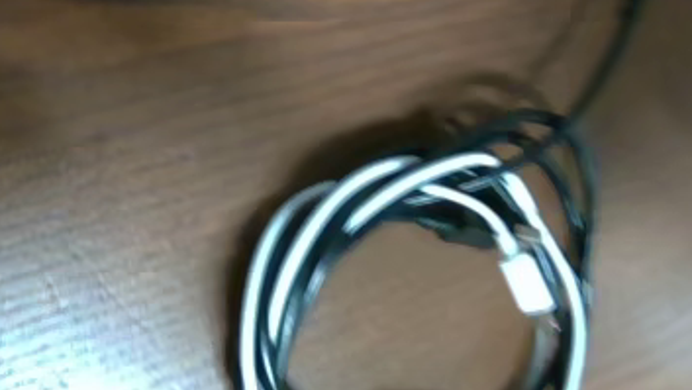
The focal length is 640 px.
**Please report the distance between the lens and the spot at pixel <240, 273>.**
17.4 cm

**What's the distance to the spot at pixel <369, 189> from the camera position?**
17.9 cm

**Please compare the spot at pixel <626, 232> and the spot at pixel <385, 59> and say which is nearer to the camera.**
the spot at pixel <385, 59>

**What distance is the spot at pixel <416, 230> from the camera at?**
20.2 cm

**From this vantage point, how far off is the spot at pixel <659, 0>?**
24.2 cm

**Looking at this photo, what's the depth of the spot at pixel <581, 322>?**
22.9 cm

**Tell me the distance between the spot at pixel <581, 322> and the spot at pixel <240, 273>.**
12.9 cm

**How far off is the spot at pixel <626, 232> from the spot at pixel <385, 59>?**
12.9 cm

